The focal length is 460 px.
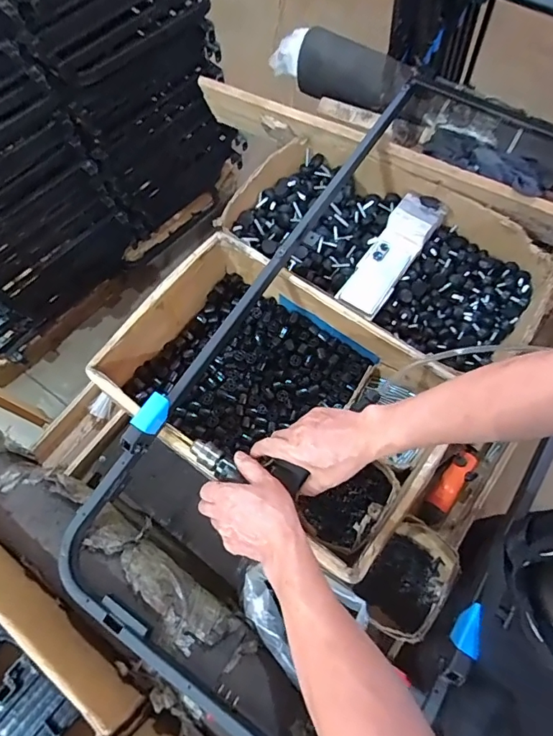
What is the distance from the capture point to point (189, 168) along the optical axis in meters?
1.798

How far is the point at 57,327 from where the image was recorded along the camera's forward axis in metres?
1.666

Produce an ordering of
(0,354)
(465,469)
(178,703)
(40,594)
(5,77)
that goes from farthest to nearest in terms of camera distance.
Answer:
(0,354)
(5,77)
(465,469)
(40,594)
(178,703)

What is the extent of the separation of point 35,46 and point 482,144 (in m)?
0.971

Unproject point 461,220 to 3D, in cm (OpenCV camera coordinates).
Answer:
(36.2, -28.9, 89.8)

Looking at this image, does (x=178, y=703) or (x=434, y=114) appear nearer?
(x=178, y=703)

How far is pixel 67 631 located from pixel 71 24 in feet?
5.066

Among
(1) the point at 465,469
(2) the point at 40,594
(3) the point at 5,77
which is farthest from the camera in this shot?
(3) the point at 5,77

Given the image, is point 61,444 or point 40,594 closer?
point 40,594

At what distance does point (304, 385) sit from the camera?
2.782 ft

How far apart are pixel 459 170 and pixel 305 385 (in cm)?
48.3

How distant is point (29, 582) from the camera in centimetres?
63.0

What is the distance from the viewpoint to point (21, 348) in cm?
158.3

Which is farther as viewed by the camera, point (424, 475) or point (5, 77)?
point (5, 77)

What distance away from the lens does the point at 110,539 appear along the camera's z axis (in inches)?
24.92

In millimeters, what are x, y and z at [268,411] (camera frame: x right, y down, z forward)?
(-14, 80, 847)

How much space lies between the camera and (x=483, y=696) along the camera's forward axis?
1.571 feet

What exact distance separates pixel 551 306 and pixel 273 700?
88.5cm

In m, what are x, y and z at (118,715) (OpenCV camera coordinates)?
(-0.177, 0.391, 0.515)

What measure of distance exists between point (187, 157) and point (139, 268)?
46.7 cm

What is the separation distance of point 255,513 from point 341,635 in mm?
158

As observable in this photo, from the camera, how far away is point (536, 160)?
84.0cm

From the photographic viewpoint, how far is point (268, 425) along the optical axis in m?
0.845
